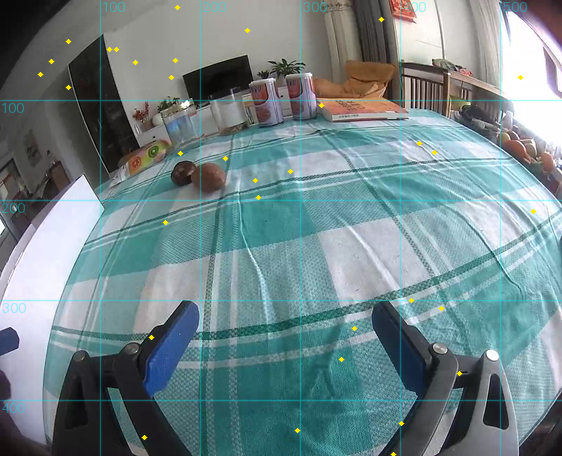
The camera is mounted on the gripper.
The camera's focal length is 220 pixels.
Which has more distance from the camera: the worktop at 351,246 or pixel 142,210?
Pixel 142,210, I'd say.

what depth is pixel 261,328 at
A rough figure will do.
Roughly 136 mm.

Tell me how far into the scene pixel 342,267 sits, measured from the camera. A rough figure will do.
The camera is 160 mm from pixel 342,267.

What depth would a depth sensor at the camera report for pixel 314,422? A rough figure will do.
It's roughly 88 mm from the lens.

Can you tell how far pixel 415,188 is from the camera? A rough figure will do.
Around 214 mm.

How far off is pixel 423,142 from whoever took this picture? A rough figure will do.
That's 302 mm.

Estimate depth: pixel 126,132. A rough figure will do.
2158 mm, roughly.

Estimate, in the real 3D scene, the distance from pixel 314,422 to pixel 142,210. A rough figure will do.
Close to 355 mm.

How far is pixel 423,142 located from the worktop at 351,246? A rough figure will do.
Best guess: 296 mm.

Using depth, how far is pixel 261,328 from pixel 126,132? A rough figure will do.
Somewhere around 3412 mm.

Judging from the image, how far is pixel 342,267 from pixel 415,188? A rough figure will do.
Around 146 mm, point to point.

